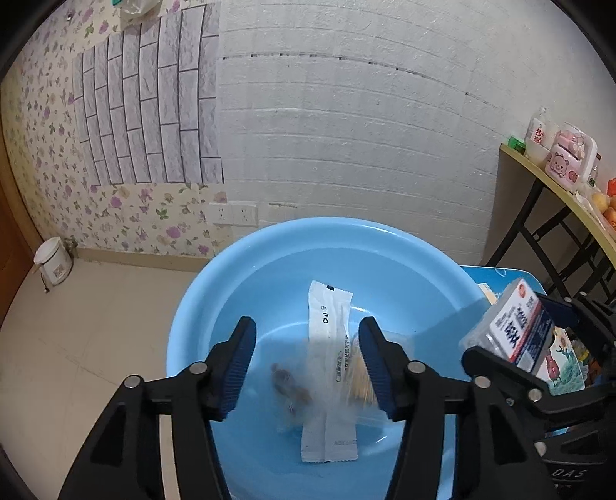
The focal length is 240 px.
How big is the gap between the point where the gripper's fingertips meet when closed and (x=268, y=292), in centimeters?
10.3

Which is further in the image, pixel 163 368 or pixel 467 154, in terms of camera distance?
pixel 163 368

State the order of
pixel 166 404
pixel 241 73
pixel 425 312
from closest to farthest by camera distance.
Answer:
pixel 166 404 < pixel 425 312 < pixel 241 73

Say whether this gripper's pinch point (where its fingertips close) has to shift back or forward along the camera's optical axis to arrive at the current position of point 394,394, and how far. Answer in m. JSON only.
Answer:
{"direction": "back", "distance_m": 0.063}

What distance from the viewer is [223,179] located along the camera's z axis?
2.277 feet

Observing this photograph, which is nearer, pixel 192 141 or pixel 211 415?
pixel 211 415

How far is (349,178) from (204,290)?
2.046ft

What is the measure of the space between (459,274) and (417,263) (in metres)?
0.046

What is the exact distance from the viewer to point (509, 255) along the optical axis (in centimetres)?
86.8

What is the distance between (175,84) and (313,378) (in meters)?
0.765

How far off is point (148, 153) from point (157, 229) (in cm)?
34.1

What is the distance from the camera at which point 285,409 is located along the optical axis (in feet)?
0.570

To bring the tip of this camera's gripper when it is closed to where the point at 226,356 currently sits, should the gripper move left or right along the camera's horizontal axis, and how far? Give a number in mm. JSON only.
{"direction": "left", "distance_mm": 32}

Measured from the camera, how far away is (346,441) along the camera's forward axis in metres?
0.156

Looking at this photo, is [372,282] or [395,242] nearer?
[395,242]

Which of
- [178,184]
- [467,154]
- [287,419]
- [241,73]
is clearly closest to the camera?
[287,419]

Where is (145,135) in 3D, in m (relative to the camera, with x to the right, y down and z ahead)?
(-0.528, -0.410, 0.558)

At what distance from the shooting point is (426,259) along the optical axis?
0.214m

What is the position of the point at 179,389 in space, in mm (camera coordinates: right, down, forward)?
(-44, 44, 64)

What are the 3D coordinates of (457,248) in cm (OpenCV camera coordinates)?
(63.6, -5.4, 85.9)

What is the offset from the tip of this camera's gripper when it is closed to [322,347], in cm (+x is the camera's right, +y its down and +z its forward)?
(1.4, 4.5, 7.8)

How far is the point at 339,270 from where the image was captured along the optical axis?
0.253 meters

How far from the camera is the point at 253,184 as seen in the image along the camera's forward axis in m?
0.710

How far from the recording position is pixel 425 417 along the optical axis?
5.2 cm

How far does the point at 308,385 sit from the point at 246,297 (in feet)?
0.313

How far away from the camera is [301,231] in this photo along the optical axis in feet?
0.748

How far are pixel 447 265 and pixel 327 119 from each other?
1.759ft
